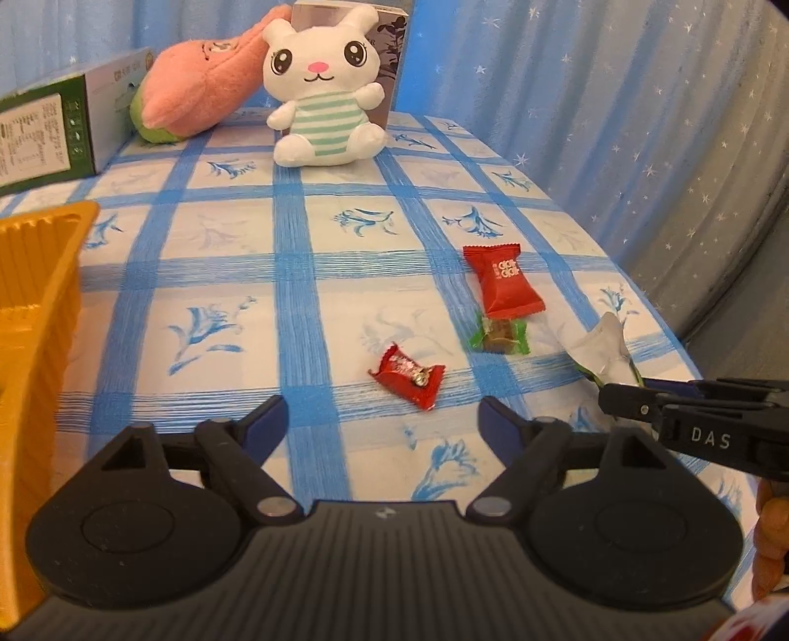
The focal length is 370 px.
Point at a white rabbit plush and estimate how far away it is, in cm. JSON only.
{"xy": [321, 72], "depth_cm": 30.4}
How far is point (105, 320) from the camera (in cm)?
19.5
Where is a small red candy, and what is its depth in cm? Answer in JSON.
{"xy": [417, 383], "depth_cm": 19.6}
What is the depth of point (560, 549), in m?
0.045
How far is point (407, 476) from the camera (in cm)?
17.4
